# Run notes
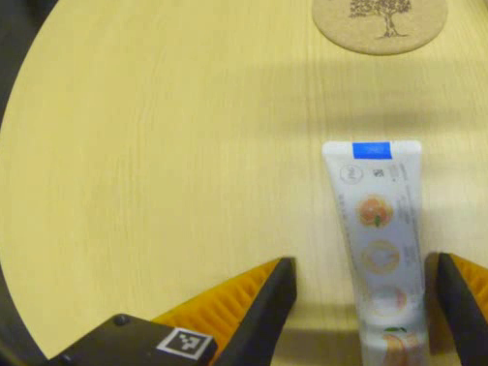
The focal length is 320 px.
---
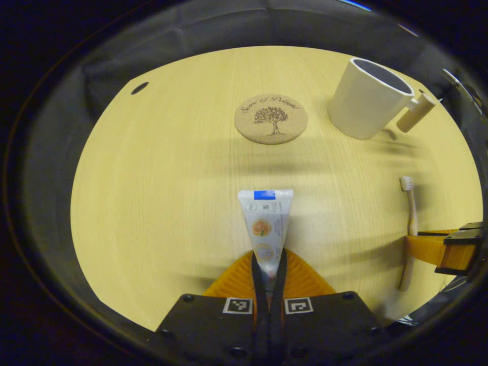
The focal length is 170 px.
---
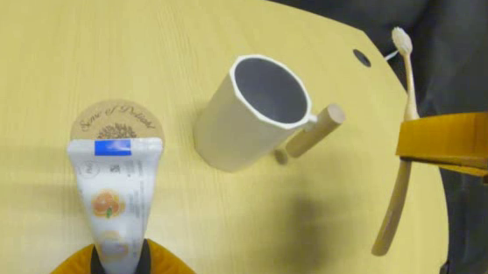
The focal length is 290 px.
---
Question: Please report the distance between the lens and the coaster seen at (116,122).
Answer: 28.1cm

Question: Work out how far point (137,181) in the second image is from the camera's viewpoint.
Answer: 20.9cm

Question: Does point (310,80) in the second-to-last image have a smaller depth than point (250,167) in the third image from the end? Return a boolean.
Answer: false

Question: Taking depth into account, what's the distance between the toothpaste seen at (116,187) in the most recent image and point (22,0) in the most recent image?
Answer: 48.9cm

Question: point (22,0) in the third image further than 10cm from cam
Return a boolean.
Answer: true

